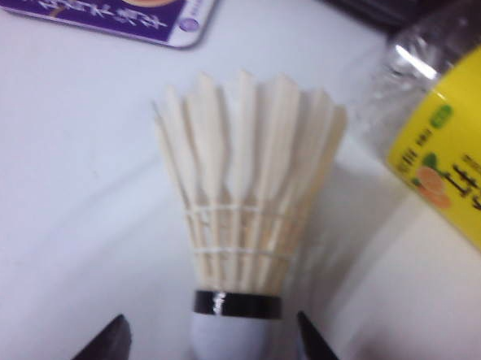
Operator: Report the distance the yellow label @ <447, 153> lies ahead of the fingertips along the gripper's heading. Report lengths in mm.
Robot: 46
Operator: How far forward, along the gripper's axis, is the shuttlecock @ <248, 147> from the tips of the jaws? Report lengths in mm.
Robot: 32
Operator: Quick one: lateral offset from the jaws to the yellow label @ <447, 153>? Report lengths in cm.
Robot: 7.2 right
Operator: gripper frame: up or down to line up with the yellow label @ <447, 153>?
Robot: up
